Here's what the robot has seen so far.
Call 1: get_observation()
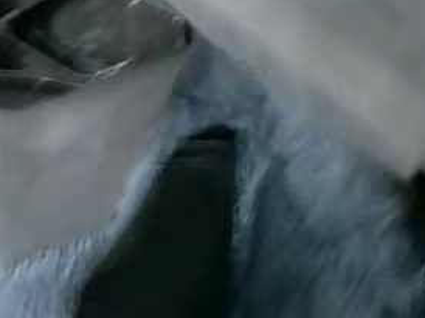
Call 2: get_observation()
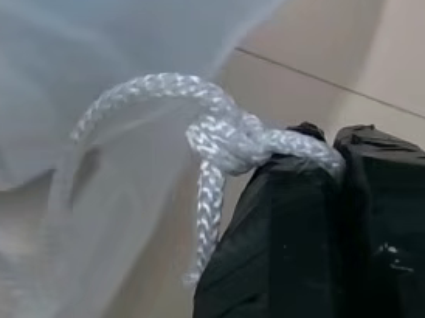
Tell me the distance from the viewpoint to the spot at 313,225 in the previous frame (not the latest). From the lens, the spot at 313,225 in the previous frame (not the latest) is about 8.5 centimetres away.
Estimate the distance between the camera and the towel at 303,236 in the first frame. Measured from the camera, the towel at 303,236 in the first frame is 8.6 centimetres away.
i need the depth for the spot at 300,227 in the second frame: Relative to the camera, the spot at 300,227 in the second frame sits at a depth of 6.8 centimetres.
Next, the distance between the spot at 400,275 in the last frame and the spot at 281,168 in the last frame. A string stretched from the spot at 400,275 in the last frame to the spot at 281,168 in the last frame would measure 2.3 centimetres.
